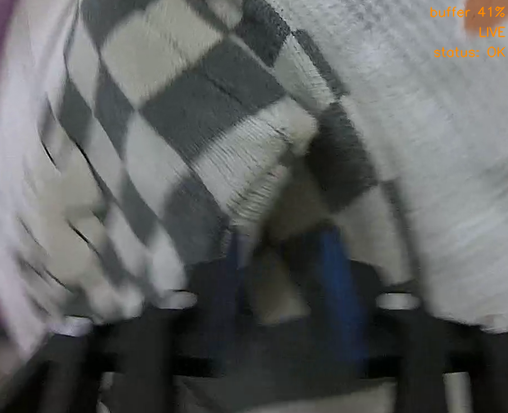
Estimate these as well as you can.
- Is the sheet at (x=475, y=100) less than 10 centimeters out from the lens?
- no
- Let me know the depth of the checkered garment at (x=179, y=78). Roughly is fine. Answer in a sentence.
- The depth of the checkered garment at (x=179, y=78) is 14 centimeters.
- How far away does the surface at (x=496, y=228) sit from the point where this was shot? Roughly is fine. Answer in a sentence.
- The surface at (x=496, y=228) lies at roughly 15 centimeters from the camera.
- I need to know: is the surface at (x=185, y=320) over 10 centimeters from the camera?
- no
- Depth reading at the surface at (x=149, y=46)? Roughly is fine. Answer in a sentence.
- Along the camera's viewing axis, the surface at (x=149, y=46) is 14 centimeters out.
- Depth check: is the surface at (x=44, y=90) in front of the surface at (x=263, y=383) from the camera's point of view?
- no
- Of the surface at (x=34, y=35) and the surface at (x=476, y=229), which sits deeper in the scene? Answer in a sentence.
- Between the surface at (x=34, y=35) and the surface at (x=476, y=229), the one lying at greater depth is the surface at (x=34, y=35).
